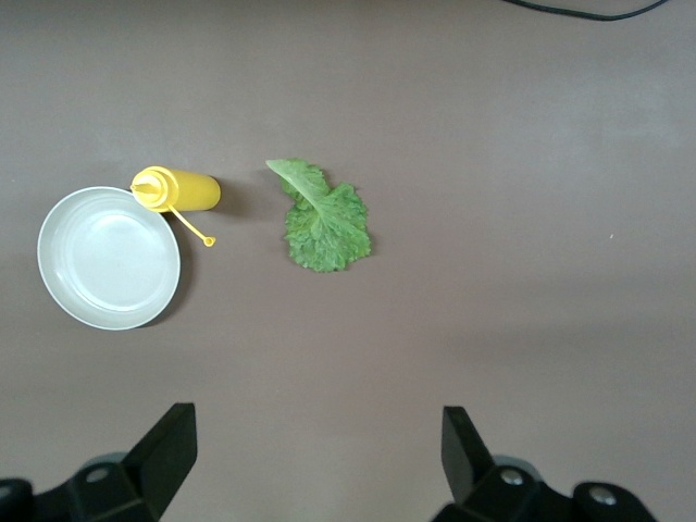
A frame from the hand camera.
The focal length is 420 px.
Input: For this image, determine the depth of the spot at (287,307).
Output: 596 mm
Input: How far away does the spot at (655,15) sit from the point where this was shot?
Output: 520 mm
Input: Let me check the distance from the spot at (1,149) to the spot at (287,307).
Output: 451 mm
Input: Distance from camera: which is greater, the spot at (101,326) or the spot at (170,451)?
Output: The spot at (101,326)
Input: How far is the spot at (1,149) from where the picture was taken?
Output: 577 mm
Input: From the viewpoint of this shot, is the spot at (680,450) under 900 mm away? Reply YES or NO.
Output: YES
